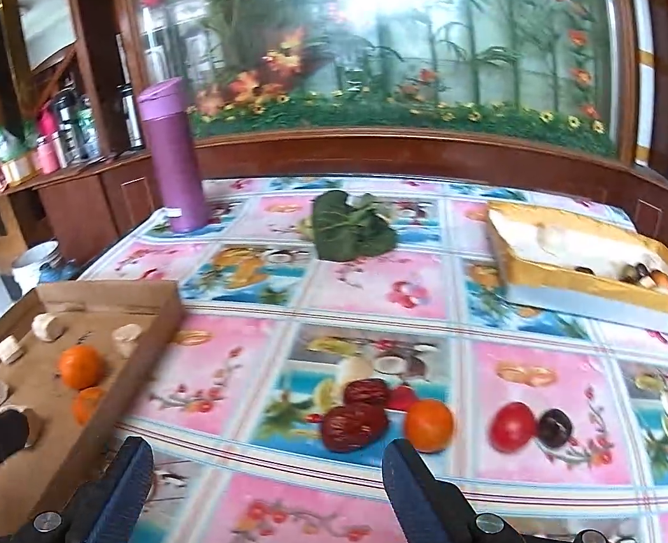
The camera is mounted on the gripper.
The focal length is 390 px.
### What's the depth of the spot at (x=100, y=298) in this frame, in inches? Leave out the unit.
14

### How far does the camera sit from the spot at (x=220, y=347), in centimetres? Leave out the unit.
31

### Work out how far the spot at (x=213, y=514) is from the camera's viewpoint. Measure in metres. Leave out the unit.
0.18

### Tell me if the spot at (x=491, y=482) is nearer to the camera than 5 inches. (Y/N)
N

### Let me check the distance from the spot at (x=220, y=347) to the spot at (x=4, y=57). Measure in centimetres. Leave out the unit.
232

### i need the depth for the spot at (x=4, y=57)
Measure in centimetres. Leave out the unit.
133

